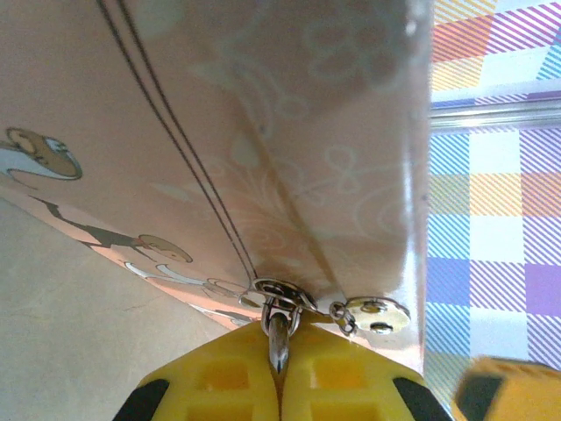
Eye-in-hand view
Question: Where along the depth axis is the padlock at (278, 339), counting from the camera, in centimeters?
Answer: That's 7.2 cm.

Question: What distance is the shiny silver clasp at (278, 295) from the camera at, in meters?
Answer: Roughly 0.084 m from the viewpoint.

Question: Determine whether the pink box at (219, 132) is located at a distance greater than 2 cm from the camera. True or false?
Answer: true

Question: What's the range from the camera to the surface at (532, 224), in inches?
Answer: The surface at (532, 224) sits about 24.9 in away.

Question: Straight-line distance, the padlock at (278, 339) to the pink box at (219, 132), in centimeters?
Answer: roughly 4.8 cm

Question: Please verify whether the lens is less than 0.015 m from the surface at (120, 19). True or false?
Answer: false

